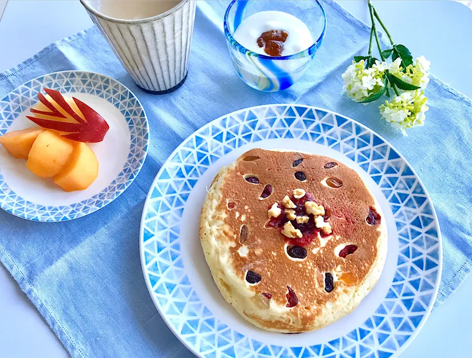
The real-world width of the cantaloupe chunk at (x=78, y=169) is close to 2.8 cm.
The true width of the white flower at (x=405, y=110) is 4.3 cm.
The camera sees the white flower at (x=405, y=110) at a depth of 54.6 cm.
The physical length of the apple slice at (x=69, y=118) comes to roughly 6.5 cm.
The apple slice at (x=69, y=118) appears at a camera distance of 52.8 cm.
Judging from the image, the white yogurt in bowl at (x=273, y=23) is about 7.2 cm long.
